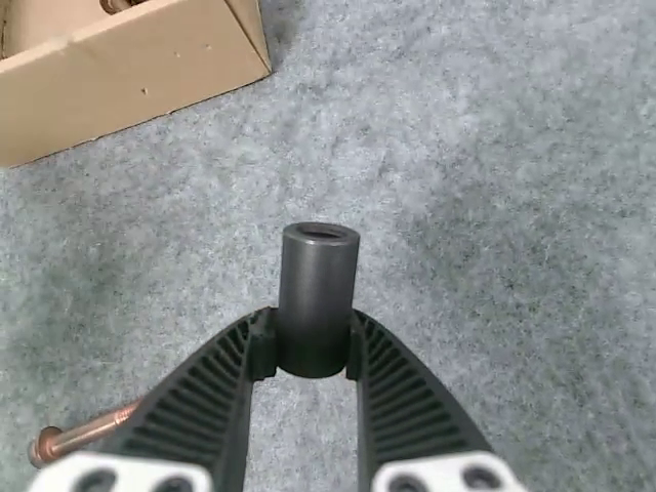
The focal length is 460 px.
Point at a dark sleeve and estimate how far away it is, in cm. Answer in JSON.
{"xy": [317, 296], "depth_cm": 11.8}
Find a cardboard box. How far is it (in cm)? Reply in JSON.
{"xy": [134, 71], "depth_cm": 24.0}
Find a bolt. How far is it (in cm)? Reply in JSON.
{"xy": [81, 435], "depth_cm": 22.4}
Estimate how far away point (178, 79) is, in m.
0.252
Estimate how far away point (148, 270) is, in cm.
25.1
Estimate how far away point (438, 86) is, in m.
0.242
